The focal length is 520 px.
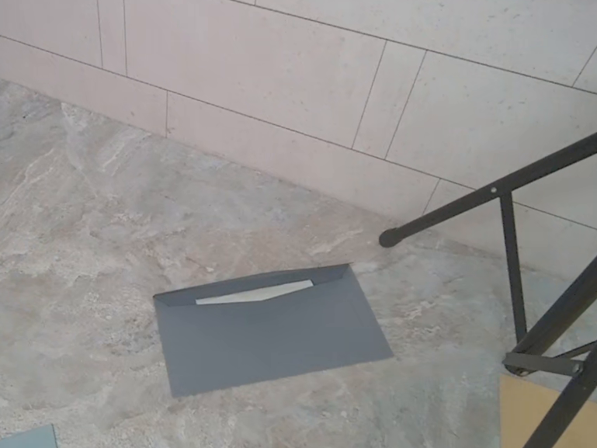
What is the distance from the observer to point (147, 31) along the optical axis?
2.001 ft

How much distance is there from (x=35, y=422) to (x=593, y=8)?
22.25 inches

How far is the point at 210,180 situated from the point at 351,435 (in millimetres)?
329

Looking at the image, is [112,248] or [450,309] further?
[450,309]

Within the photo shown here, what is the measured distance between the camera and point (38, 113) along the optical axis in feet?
2.249

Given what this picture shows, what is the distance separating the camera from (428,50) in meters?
0.546

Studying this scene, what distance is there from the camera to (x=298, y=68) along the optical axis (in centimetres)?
59.1

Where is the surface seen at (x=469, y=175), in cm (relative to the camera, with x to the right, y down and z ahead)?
(17.0, -4.5, 61.7)

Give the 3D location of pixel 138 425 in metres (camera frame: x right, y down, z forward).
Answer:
(-0.143, 0.169, 0.439)

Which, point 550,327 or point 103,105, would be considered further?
point 103,105

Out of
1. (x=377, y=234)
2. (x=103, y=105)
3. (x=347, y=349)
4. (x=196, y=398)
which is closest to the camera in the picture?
(x=196, y=398)

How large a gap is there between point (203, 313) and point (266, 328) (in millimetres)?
66

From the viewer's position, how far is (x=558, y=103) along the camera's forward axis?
1.795 ft

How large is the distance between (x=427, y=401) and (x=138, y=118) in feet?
1.564

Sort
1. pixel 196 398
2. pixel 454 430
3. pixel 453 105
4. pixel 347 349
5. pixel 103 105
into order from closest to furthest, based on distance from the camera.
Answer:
pixel 196 398 → pixel 454 430 → pixel 347 349 → pixel 453 105 → pixel 103 105

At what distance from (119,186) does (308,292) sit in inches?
10.31

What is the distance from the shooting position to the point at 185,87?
645 mm

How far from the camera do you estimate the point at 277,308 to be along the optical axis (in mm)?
552

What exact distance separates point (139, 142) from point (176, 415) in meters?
0.366

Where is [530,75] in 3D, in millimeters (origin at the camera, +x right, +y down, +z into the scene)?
(196, -122, 538)

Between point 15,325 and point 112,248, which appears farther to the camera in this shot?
point 112,248

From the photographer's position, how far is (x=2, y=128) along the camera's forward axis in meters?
0.653

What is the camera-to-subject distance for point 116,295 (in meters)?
0.521
